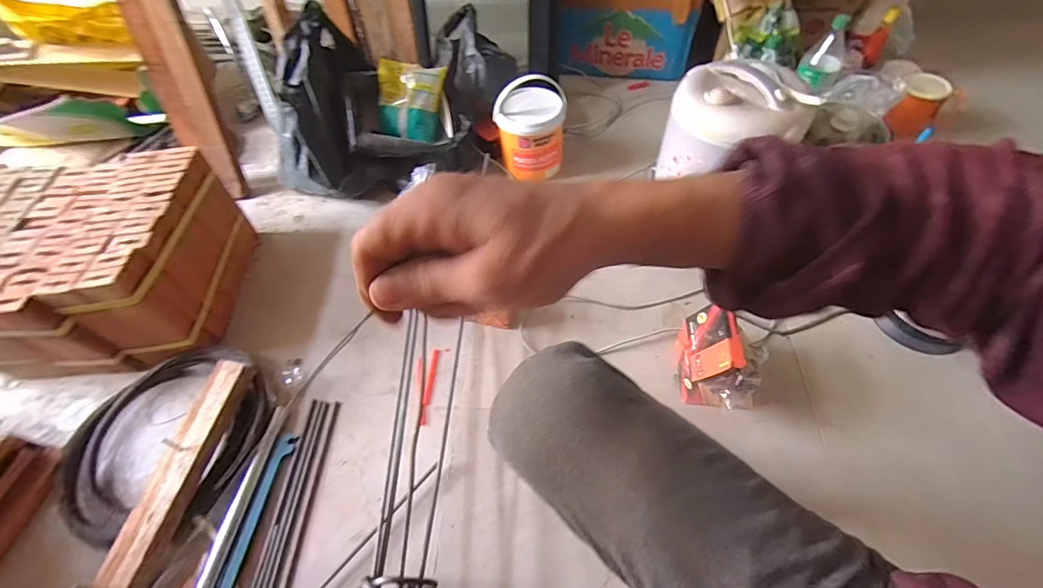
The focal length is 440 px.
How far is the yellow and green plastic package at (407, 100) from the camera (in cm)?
105.4
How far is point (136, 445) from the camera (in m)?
0.765
